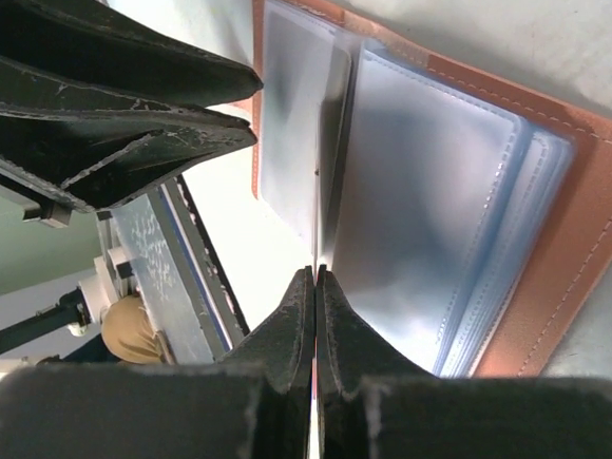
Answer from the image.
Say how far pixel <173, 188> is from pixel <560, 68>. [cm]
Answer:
approx 35.7 cm
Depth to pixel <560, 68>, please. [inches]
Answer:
I'd say 3.7 in.
